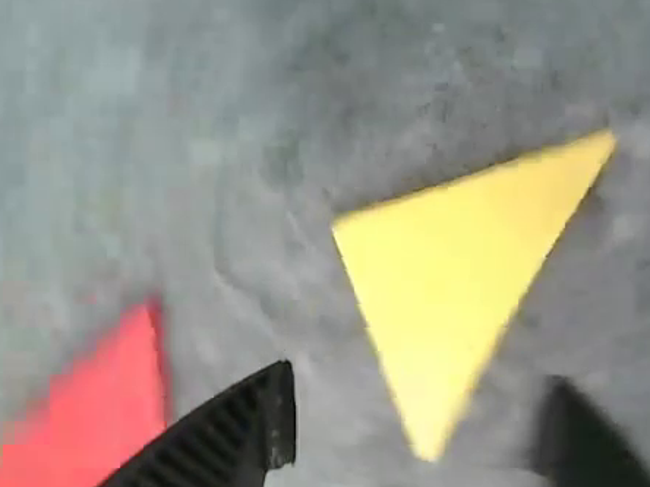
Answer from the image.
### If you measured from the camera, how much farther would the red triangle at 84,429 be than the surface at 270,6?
36 millimetres

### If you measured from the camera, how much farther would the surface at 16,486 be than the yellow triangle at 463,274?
36 millimetres

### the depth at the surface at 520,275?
173 millimetres

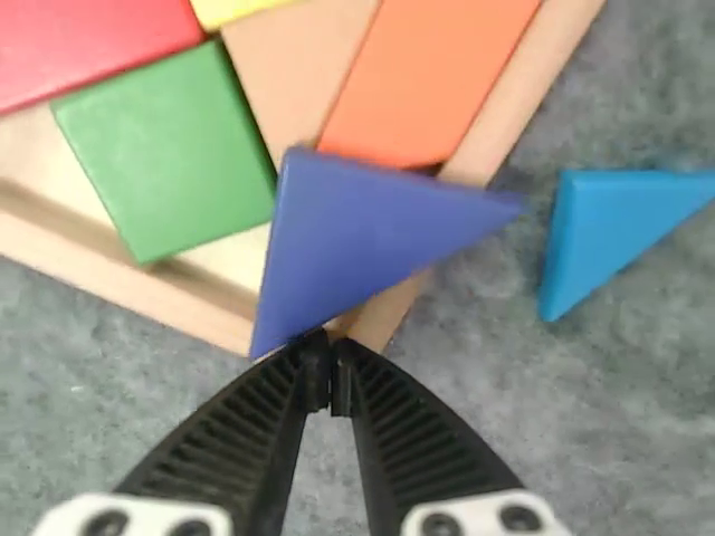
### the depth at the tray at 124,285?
116 millimetres

